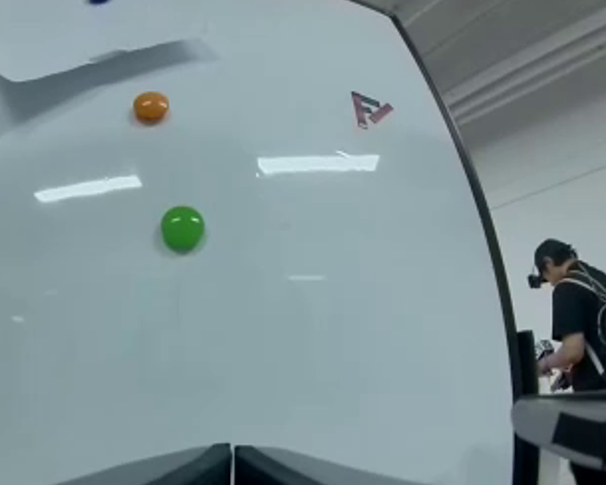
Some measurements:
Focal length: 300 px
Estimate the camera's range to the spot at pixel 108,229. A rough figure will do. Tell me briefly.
Roughly 7 inches.
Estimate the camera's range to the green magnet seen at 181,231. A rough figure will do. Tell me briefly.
Roughly 8 inches.
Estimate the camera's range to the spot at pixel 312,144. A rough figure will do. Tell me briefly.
Roughly 11 inches.
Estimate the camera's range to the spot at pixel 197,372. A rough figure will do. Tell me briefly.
Roughly 7 inches.
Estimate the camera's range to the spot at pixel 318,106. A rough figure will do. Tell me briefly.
Roughly 12 inches.
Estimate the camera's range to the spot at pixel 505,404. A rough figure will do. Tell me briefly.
Roughly 11 inches.
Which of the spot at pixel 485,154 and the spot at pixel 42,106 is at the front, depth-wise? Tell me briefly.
Looks like the spot at pixel 42,106.
